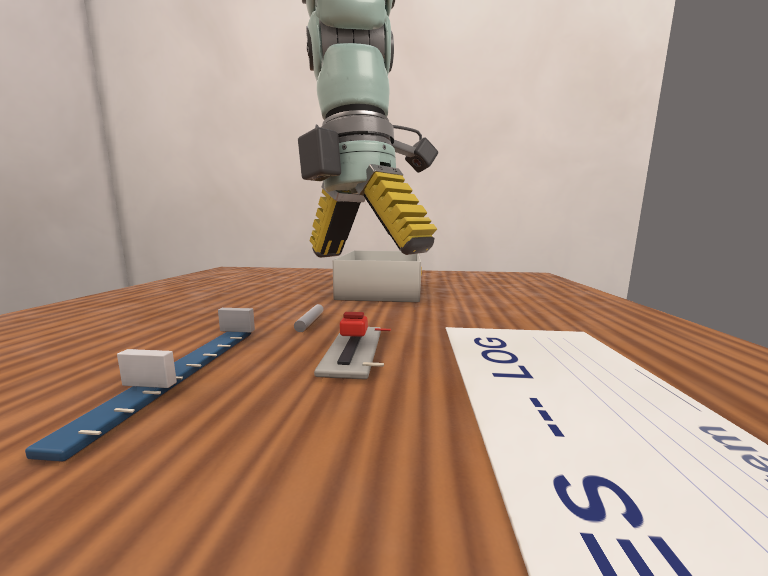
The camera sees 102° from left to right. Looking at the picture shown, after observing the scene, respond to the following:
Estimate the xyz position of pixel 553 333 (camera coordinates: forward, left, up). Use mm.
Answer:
(403, -218, -59)

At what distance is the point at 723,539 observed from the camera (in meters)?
0.139

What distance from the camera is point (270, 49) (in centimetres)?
105.2

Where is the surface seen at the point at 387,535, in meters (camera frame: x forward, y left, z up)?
(0.141, -0.002, -0.112)

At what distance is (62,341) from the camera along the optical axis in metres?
0.370

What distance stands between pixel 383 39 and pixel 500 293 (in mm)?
505

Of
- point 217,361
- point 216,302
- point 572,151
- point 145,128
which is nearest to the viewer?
point 217,361

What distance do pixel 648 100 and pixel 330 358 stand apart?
1300 millimetres

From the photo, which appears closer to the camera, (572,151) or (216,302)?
(216,302)

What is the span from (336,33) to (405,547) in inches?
13.63

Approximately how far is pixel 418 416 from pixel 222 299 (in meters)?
0.484

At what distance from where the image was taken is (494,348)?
0.352 meters

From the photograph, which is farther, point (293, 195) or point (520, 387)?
point (293, 195)

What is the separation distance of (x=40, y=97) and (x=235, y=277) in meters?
0.866

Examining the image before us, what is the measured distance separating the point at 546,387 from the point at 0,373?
1.623 feet

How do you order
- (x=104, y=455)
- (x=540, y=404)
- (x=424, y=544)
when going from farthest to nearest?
(x=540, y=404) > (x=104, y=455) > (x=424, y=544)

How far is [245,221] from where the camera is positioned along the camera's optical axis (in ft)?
3.852

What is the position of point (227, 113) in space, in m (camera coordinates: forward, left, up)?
(1.104, 0.551, 0.615)

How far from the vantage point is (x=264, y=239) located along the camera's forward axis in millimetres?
1181

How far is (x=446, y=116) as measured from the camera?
3.435 ft

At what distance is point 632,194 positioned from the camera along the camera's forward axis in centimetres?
104.6

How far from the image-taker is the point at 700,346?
0.368m

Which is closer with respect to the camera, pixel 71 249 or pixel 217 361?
pixel 217 361
